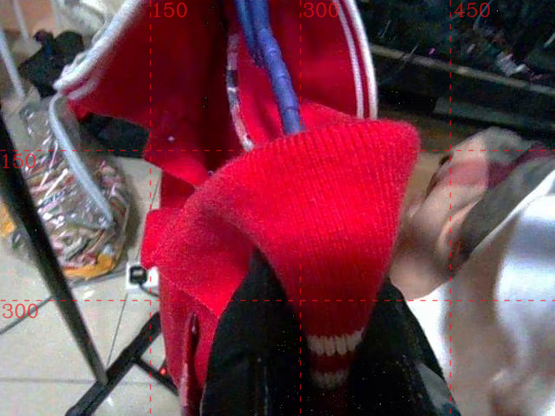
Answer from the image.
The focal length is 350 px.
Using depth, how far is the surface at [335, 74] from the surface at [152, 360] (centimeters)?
89.8 cm
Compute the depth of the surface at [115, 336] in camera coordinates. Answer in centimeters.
86.3 cm
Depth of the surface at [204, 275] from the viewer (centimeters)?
10.5 cm
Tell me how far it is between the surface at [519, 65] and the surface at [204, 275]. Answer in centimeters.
80.7 cm
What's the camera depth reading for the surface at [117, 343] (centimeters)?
85.5 cm
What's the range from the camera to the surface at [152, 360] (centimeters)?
84.9 cm
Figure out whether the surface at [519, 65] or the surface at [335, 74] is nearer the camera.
the surface at [335, 74]
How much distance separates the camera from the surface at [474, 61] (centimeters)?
67.3 cm
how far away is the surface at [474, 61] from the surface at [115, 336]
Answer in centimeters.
100.2 cm
